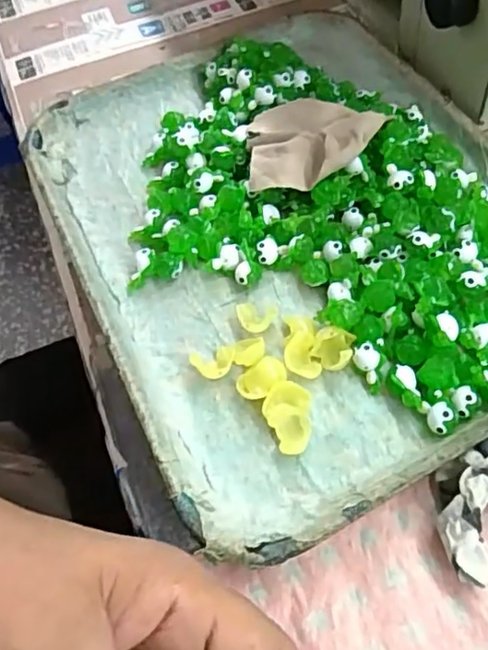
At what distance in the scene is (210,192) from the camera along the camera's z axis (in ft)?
1.237

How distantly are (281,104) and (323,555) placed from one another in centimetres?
27.2

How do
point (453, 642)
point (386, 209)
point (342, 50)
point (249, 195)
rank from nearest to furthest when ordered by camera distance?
point (453, 642) → point (386, 209) → point (249, 195) → point (342, 50)

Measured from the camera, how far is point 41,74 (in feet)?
1.635

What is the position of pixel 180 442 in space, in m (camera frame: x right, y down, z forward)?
(-0.030, 0.057, 0.305)

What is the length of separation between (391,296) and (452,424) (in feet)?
0.238

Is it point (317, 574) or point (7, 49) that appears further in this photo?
point (7, 49)

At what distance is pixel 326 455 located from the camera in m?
0.295

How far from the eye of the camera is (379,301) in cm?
31.6

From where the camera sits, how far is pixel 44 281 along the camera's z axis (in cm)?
134.4

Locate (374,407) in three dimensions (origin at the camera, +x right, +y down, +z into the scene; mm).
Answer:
(67, 42, 304)

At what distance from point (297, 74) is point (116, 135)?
0.137m

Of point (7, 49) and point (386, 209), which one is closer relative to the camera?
point (386, 209)

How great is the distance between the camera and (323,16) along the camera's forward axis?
1.500 feet

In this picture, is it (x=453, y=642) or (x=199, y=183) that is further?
(x=199, y=183)

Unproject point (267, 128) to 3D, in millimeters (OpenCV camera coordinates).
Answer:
(15, -123, 369)

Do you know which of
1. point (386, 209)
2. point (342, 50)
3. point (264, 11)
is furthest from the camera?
point (264, 11)

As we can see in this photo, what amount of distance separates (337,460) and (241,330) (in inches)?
3.47

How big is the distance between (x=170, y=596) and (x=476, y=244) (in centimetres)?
23.8

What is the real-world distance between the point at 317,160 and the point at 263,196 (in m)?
0.041

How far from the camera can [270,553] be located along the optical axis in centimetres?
26.0

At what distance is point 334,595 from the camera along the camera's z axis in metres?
0.269

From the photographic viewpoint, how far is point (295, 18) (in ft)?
1.526
